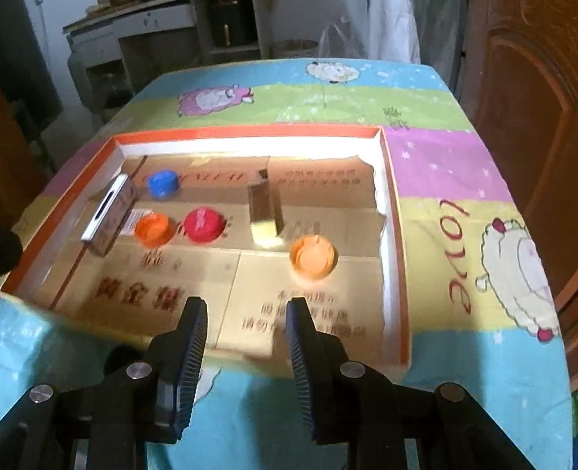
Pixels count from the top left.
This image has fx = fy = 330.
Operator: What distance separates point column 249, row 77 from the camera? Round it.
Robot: Close to 20 in.
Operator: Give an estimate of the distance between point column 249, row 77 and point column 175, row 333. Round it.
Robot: approx 20 in
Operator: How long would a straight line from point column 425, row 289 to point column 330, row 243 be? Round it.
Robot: It's about 3 in.
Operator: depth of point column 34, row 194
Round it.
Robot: 13 in.
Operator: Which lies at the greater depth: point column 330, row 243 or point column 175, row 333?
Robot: point column 330, row 243
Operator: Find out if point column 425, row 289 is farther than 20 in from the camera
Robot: No
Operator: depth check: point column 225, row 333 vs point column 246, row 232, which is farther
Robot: It's point column 246, row 232.
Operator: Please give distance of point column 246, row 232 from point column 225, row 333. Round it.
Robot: I get 3 in.
